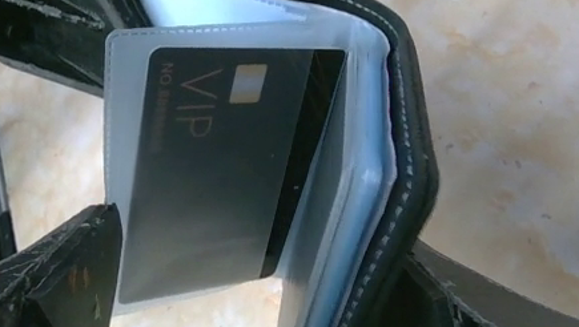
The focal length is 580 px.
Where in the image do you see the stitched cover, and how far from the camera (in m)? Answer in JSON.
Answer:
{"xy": [407, 148], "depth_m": 0.087}

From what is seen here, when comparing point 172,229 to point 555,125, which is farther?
point 555,125

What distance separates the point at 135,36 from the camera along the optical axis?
111 millimetres

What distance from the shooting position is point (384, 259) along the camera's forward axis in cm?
8.8

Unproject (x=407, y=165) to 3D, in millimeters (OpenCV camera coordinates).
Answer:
(17, 0, 85)

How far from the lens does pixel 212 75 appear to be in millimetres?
121

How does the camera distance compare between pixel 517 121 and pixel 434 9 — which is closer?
pixel 517 121

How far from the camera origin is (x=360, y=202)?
87 millimetres

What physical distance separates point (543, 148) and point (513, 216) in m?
0.027

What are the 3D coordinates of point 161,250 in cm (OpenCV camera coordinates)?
(-3.4, 2.3, 15.0)

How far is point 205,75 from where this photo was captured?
0.394 ft

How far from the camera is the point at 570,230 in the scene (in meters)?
0.201

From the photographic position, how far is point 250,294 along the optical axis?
0.891ft

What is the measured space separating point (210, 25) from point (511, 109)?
15.1 cm

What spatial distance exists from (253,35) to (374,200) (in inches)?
1.99

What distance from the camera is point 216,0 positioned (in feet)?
0.499

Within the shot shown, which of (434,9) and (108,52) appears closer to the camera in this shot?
(108,52)
